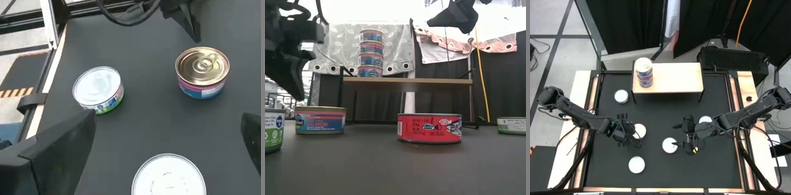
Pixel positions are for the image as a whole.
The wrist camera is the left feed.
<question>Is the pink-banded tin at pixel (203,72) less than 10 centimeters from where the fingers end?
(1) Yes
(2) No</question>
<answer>(2) No</answer>
